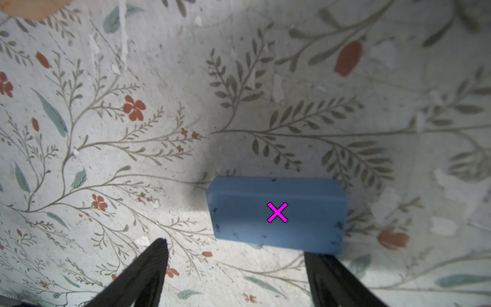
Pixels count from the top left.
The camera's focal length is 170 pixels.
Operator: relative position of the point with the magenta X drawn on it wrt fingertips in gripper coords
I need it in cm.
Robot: 1.9 centimeters to the right, 3.0 centimeters up and 0.5 centimeters back from the fingertips.
